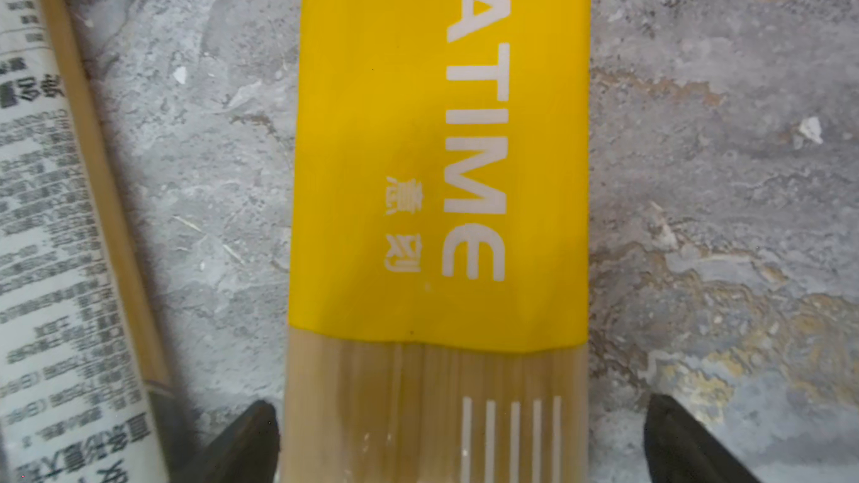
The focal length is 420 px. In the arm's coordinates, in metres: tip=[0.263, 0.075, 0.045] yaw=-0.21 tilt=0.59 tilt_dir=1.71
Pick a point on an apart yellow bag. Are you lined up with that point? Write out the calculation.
Apart yellow bag: at (442, 105)
Spot straight below the gripper: (453, 417)
Offset right in the image ≈ -0.002 m
Offset up in the image ≈ 0.068 m
Image right, in the arm's axes = (cos(yaw), sin(yaw)) = (cos(-0.21), sin(-0.21)) = (0.978, -0.208)
Image up, in the arm's axes = (-sin(yaw), cos(yaw)) = (0.208, 0.978)
Move = offset right × image right + offset up × image up = -0.002 × (0.978, -0.208) + 0.068 × (0.208, 0.978) = (0.012, 0.067) m
Target = tip + move = (0.263, 0.075) + (0.012, 0.067) = (0.275, 0.142) m
Length of the move = √(0.012² + 0.067²) = 0.068 m
Lined up (within 0.02 m)? 0.068 ≥ 0.02, so no
